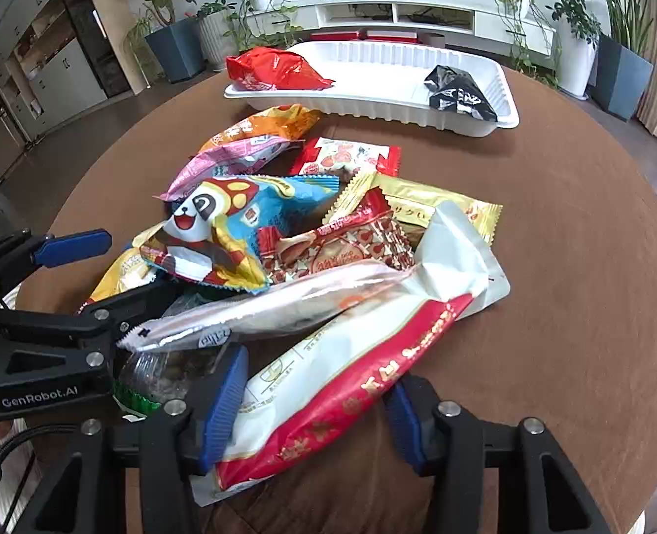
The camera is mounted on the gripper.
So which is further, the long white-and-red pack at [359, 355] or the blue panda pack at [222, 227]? The blue panda pack.
